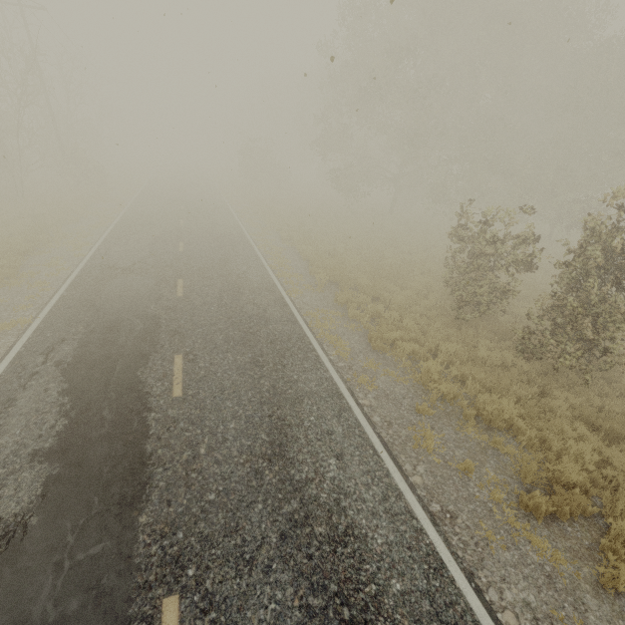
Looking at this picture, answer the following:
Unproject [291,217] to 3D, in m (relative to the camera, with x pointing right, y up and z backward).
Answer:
(-1.59, 7.21, -24.35)

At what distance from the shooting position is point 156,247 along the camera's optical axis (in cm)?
1492

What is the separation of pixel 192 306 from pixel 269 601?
8.03 m

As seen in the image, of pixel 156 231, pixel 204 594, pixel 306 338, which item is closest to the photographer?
pixel 204 594

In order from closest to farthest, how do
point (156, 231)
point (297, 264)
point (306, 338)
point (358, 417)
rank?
point (358, 417) → point (306, 338) → point (297, 264) → point (156, 231)

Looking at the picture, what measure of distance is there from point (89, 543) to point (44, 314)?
748cm

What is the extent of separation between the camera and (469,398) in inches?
314

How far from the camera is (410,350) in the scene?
8980mm

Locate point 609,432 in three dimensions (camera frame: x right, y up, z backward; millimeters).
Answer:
(6548, -2638, -7021)

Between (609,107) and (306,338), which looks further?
(609,107)

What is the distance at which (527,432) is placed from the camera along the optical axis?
6.64 metres

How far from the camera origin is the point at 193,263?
44.4ft

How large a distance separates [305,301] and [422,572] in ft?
28.9

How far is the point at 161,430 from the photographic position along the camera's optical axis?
19.1 feet

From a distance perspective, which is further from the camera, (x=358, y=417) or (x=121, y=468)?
(x=358, y=417)

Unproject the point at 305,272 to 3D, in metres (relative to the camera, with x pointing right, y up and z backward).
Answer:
(-0.32, 1.84, -14.76)

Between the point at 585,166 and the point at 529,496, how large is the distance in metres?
27.2

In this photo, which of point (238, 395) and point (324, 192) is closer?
point (238, 395)

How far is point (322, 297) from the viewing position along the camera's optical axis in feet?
40.9

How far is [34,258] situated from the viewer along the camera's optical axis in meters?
13.0

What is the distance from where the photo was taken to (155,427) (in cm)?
586

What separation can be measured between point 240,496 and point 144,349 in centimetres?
474

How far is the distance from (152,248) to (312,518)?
13843mm
